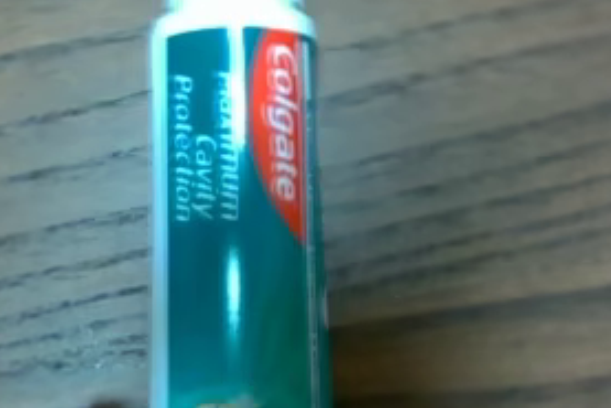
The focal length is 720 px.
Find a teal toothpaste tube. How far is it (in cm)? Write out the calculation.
Position in the image: (241, 378)
Endpoints: (155, 231), (318, 231)
Size in pixels = 318 - 155 = 163 px
True size ≈ 1.9 cm
Distance from the camera = focal length * true size / size in pixels = 720 * 1.9 / 163 = 8.4 cm
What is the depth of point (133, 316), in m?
0.10
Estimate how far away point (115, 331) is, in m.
0.10
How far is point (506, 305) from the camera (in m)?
0.10
